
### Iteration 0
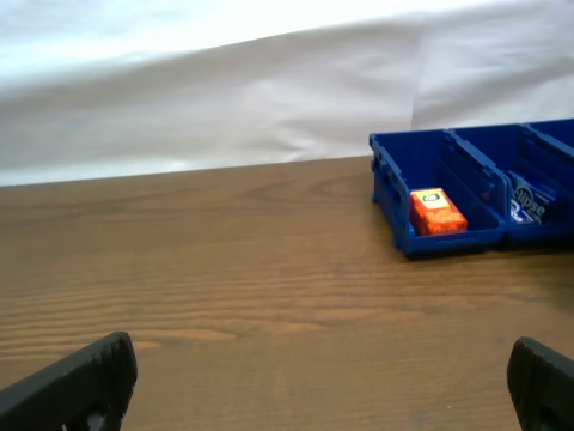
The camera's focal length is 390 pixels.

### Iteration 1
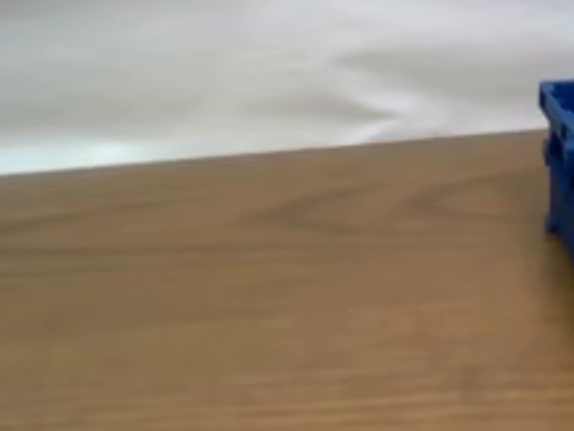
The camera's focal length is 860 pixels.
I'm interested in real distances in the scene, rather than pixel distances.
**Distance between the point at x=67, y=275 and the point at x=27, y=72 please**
approximately 17.1 centimetres

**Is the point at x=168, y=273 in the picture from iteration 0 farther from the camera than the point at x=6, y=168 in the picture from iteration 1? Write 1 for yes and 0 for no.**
0

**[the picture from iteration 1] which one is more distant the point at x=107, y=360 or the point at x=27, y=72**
the point at x=27, y=72

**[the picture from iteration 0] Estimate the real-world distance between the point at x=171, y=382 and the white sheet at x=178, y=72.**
approximately 41.6 centimetres

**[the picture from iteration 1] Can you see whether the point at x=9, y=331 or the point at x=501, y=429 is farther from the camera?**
the point at x=9, y=331

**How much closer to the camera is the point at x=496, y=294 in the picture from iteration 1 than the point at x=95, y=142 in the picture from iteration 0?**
16.3 centimetres

